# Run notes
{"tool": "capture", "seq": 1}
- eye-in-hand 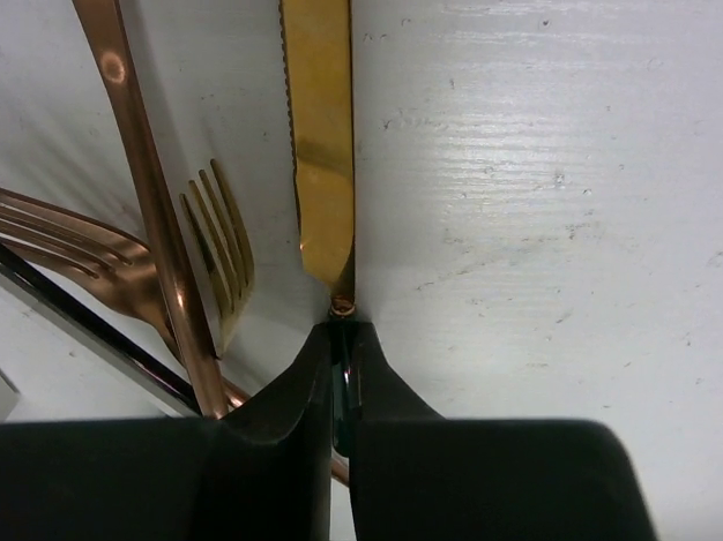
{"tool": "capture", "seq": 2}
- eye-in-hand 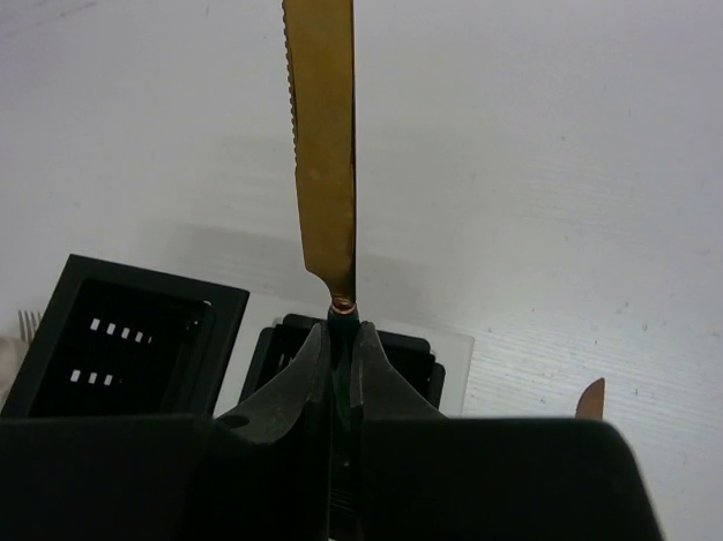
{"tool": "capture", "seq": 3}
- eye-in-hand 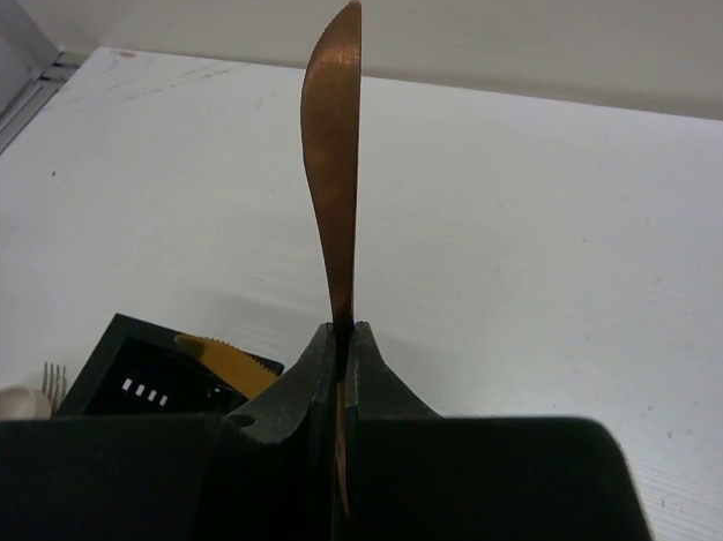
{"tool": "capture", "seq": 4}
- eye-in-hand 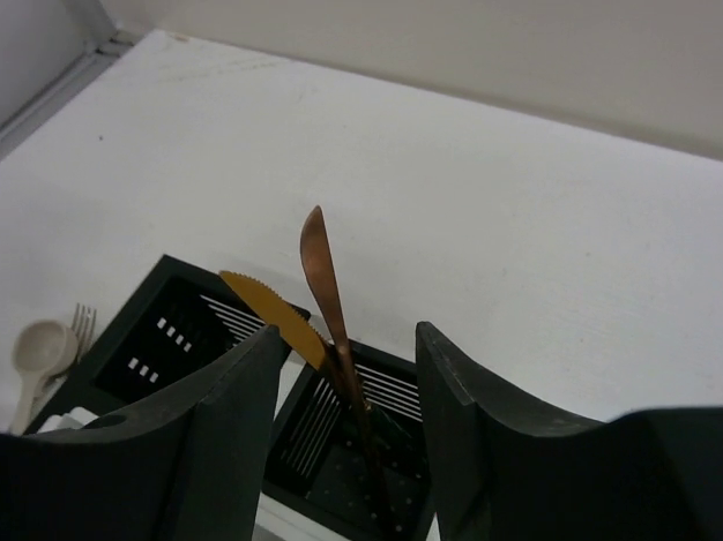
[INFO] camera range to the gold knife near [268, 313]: 21.7 cm
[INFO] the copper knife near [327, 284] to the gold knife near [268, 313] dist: 3.2 cm
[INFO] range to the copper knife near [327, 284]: 22.8 cm
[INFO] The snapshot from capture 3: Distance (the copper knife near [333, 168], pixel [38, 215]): 49.9 cm
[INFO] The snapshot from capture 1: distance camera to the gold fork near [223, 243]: 12.3 cm
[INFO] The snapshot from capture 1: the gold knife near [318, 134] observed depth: 10.2 cm
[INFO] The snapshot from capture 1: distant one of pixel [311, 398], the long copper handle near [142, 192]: the long copper handle near [142, 192]
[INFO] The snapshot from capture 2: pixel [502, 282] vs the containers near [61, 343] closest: the containers near [61, 343]
